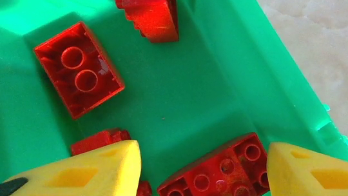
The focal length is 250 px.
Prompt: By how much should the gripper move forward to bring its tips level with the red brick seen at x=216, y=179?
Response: 3 centimeters ahead.

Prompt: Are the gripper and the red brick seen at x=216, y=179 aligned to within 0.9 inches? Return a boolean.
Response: false

